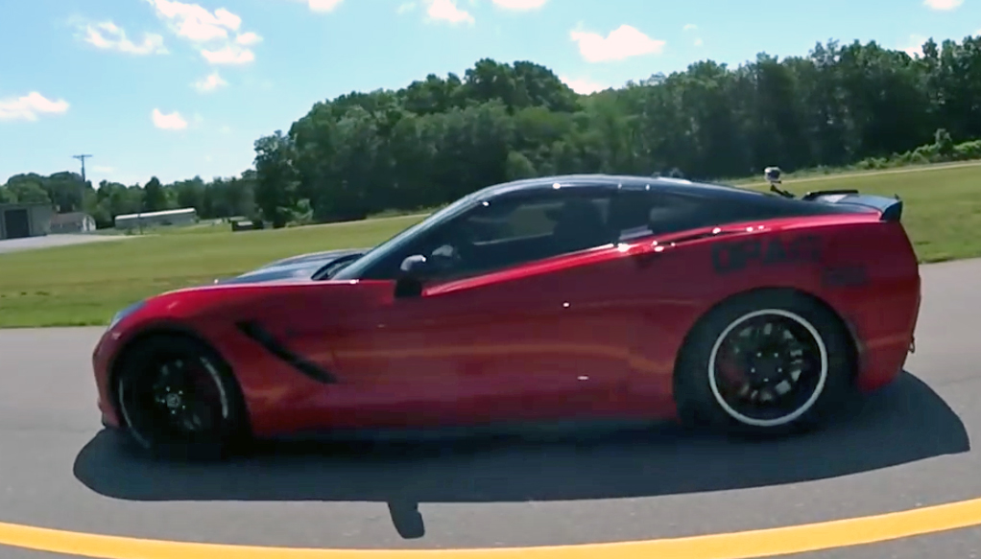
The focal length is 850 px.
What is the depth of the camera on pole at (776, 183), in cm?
535.5
